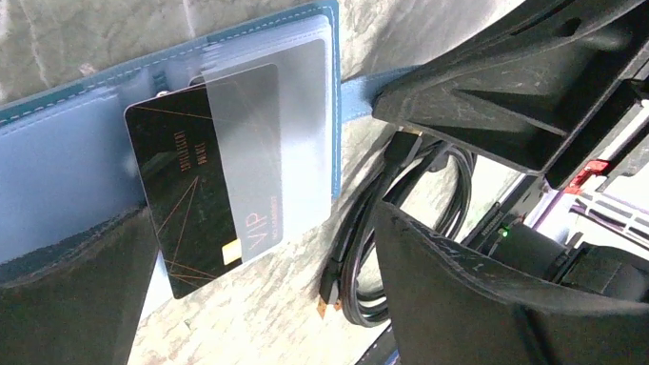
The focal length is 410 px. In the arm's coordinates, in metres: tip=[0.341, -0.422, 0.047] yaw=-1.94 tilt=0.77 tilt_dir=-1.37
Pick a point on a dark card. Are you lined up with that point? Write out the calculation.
Dark card: at (204, 129)
Where the gripper would land if lowered vertically: (242, 190)
Error right in the picture ≈ -0.015 m
Error up in the picture ≈ 0.031 m
Picture right, in the arm's axes = (cos(yaw), sin(yaw)) = (cos(-1.94), sin(-1.94)) = (-0.361, -0.933)
Picture up, in the arm's axes = (-sin(yaw), cos(yaw)) = (0.933, -0.361)
Move = error right · picture right + error up · picture up = -0.015 · (-0.361, -0.933) + 0.031 · (0.933, -0.361) = (0.034, 0.003) m
New position = tip + move = (0.341, -0.422) + (0.034, 0.003) = (0.375, -0.419) m
Length of the move = √(0.034² + 0.003²) = 0.034 m
Lined up (within 0.02 m)? 0.034 ≥ 0.02, so no
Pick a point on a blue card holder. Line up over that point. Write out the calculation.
Blue card holder: at (55, 133)
Where the gripper would land if lowered vertically: (242, 190)
Error right in the picture ≈ -0.057 m
Error up in the picture ≈ 0.038 m
Picture right, in the arm's axes = (cos(yaw), sin(yaw)) = (cos(-1.94), sin(-1.94)) = (-0.361, -0.933)
Picture up, in the arm's axes = (-sin(yaw), cos(yaw)) = (0.933, -0.361)
Move = error right · picture right + error up · picture up = -0.057 · (-0.361, -0.933) + 0.038 · (0.933, -0.361) = (0.056, 0.039) m
New position = tip + move = (0.341, -0.422) + (0.056, 0.039) = (0.397, -0.383) m
Length of the move = √(0.056² + 0.039²) = 0.068 m
Lined up already (within 0.02 m)? 0.068 ≥ 0.02, so no
